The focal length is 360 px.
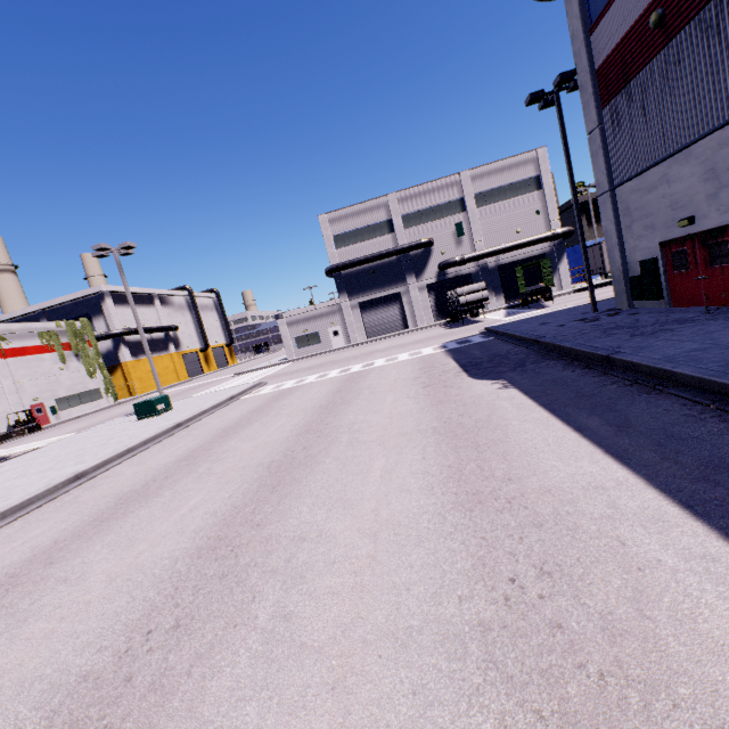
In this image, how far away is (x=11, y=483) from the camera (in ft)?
40.0

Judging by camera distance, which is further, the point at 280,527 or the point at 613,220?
the point at 613,220

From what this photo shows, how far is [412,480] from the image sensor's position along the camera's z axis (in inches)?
225

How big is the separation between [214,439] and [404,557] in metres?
9.91

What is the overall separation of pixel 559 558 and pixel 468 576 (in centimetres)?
86

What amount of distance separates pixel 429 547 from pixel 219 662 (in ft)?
7.42

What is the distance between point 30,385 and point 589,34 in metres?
51.6

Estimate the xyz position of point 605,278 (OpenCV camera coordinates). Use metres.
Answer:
(26.09, -9.31, 39.47)

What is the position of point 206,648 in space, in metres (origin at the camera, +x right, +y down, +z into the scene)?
(-1.49, 2.68, 3.43)

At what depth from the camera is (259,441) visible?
10.5 meters

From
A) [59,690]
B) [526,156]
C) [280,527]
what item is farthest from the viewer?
[526,156]

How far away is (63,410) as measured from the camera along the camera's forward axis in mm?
40625

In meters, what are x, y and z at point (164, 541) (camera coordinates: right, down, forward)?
(-3.19, 2.82, 5.81)

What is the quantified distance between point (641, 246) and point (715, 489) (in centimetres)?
1354

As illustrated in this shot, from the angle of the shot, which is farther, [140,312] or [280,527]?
[140,312]

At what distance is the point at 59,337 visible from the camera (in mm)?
42188

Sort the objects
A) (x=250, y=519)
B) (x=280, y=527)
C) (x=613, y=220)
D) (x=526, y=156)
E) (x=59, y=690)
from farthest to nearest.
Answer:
1. (x=526, y=156)
2. (x=613, y=220)
3. (x=250, y=519)
4. (x=280, y=527)
5. (x=59, y=690)

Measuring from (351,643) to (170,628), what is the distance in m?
2.11

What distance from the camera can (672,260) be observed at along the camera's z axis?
1270 centimetres

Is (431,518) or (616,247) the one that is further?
(616,247)

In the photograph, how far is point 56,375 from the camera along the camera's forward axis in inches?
1604

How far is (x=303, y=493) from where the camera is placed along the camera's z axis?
20.5ft

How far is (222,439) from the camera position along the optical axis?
11.9 m
